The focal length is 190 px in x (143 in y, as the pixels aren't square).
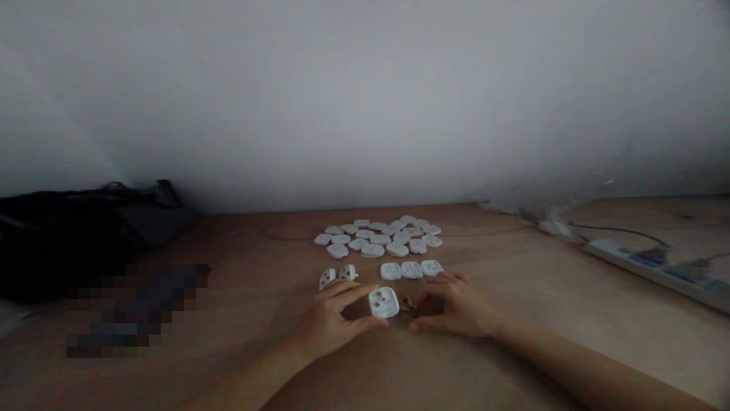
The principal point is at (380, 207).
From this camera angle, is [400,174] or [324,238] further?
[400,174]

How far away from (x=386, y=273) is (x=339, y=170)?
0.39 meters

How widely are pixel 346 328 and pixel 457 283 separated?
165 mm

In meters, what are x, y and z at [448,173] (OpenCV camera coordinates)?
(0.209, -0.140, 0.573)

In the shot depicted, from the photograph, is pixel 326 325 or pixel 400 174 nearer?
pixel 326 325

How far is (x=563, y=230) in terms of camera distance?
1.492ft

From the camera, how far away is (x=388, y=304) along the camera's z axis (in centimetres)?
25.4

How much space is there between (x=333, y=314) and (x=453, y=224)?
0.42m

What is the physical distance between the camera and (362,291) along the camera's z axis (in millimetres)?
254

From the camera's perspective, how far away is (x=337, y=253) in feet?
1.33

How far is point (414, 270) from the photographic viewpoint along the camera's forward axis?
36.1cm

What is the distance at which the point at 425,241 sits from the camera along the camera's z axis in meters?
0.44

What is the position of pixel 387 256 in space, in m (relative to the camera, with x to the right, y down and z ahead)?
(0.016, 0.138, 0.398)

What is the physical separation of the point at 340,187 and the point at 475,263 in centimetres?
43.6

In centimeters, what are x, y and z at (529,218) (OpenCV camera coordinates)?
(43.3, 4.1, 54.3)

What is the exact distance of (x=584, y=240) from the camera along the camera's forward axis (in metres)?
0.44

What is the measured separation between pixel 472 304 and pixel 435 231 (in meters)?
0.27

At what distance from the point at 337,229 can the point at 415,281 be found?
0.891ft

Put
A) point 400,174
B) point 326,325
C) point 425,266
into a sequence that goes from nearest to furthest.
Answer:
point 326,325 → point 425,266 → point 400,174

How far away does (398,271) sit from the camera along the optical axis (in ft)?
1.18

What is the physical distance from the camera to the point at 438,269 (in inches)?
14.30

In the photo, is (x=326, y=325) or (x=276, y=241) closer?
(x=326, y=325)

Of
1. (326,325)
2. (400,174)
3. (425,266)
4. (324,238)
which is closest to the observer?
(326,325)
